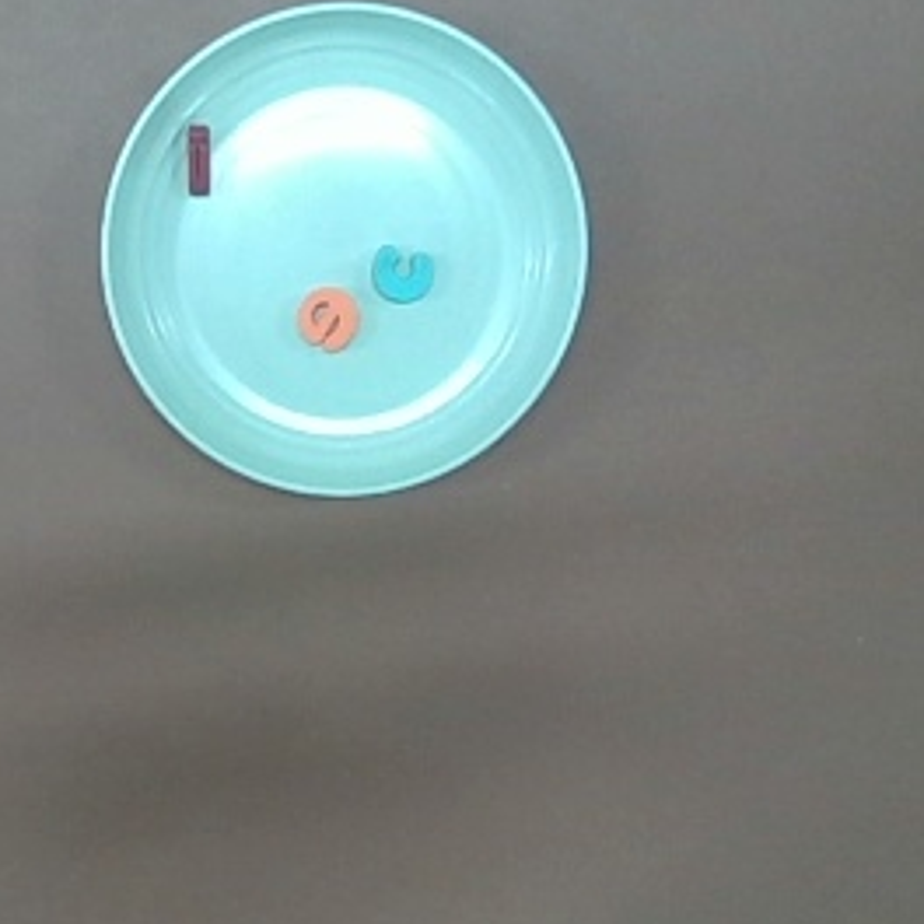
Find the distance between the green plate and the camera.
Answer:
55.6 cm
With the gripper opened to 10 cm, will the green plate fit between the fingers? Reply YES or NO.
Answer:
NO
